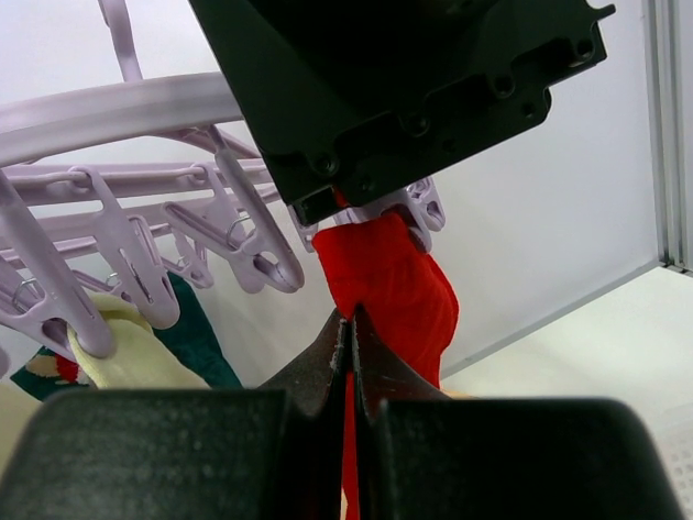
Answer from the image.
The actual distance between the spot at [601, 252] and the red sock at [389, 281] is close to 66 centimetres.
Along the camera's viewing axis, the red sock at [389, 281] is 16 centimetres out.
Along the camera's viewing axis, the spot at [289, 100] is 8 centimetres out.
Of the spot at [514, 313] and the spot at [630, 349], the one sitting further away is the spot at [514, 313].
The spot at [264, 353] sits 60 centimetres from the camera.
